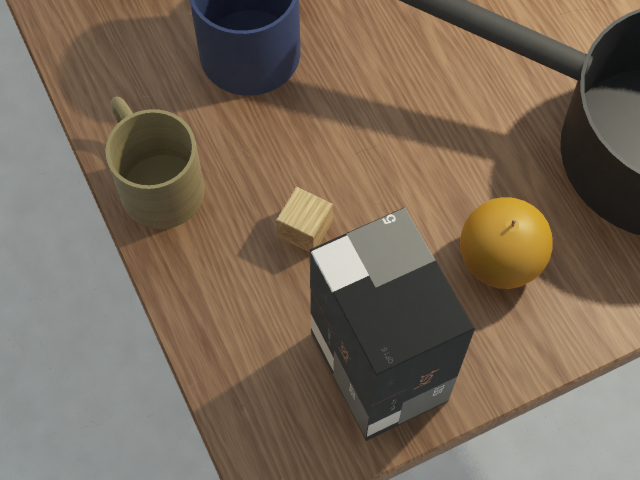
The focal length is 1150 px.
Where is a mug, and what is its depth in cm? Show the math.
Position in the image: (154, 161)
Opposite edges: (143, 110), (166, 228)
Span in pixels = √((166 − 143)² + (228 − 110)²) = 120 px
Real span ≈ 10.1 cm
Distance = focal length × real span / span in pixels = 1150 × 10.1 / 120 = 96.8 cm
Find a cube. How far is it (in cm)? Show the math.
Position in the image: (304, 219)
Opposite edges: (293, 243), (316, 196)
Span in pixels = √((316 − 293)² + (243 − 196)²) = 52 px
Real span ≈ 4.3 cm
Distance = focal length × real span / span in pixels = 1150 × 4.3 / 52 = 95.1 cm
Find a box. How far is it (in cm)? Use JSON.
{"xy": [386, 322], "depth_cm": 74.3}
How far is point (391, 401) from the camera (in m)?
0.81
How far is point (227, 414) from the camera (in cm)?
89.2
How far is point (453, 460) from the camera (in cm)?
174.3
